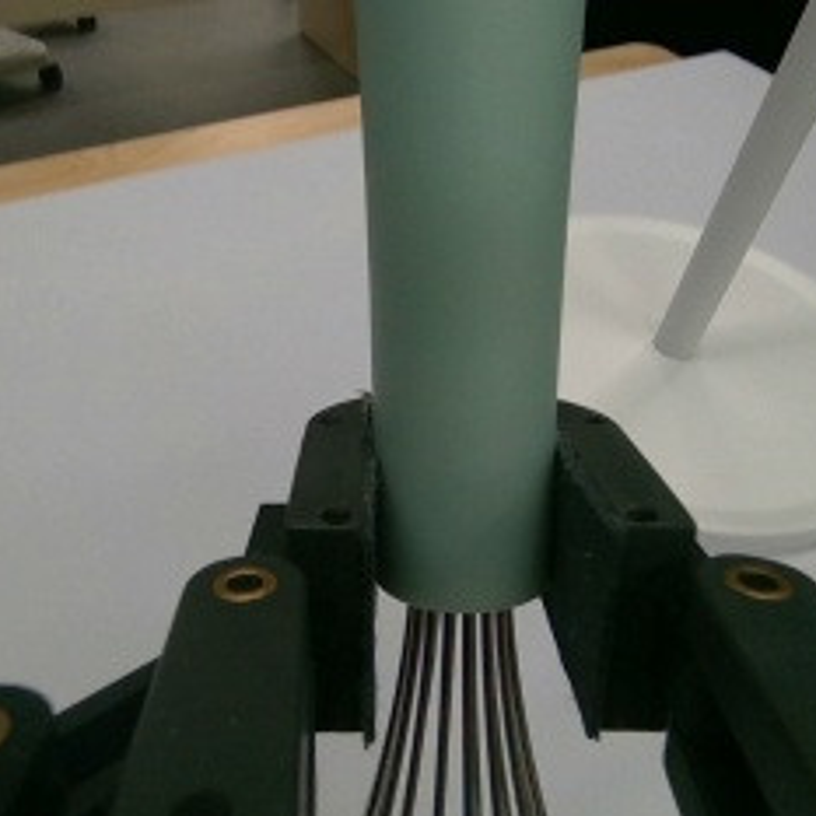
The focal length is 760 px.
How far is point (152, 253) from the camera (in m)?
0.380
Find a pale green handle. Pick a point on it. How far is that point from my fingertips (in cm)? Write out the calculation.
Where the fingertips would meet: pixel (439, 471), depth: about 11.4 cm
Pale green handle: pixel (471, 61), depth: about 7.5 cm
Ahead = object depth - fingertip depth = 7.5 - 11.4 = -3.9 cm
Right of the fingertips: about 0.0 cm
Down from the fingertips: about -4.3 cm
Distance = sqrt(ahead^2 + right^2 + down^2) = sqrt((-3.9)^2 + 0.0^2 + (-4.3)^2) = 5.8 cm
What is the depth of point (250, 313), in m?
0.356
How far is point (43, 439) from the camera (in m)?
0.297
